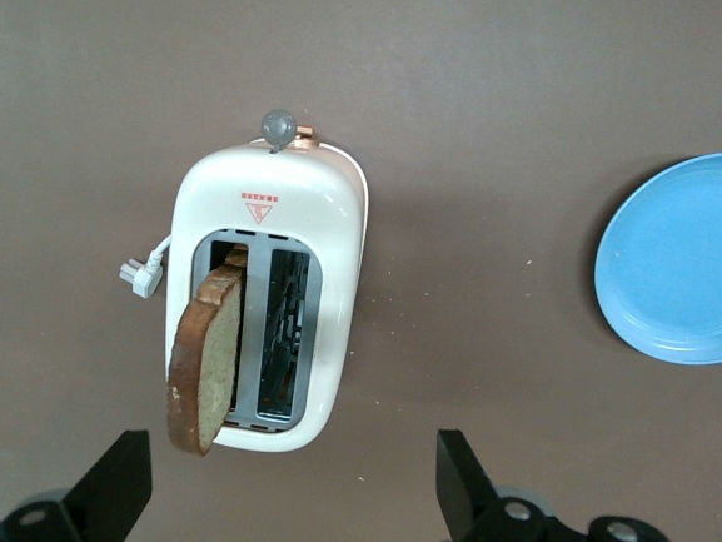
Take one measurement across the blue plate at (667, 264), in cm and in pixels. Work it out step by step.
Actual span ≈ 17.8 cm
Edge pixels: (657, 174), (657, 358)
Span in pixels = 358 - 174 = 184 px
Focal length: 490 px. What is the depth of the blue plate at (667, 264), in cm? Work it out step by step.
Depth = focal length · actual span / span in pixels = 490 · 17.8 / 184 = 47.4 cm
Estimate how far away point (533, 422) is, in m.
0.517
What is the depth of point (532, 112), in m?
0.436
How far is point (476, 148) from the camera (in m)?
0.448
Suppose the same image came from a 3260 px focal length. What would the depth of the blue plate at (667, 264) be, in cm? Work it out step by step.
Depth = focal length · actual span / span in pixels = 3260 · 17.8 / 184 = 315.4 cm
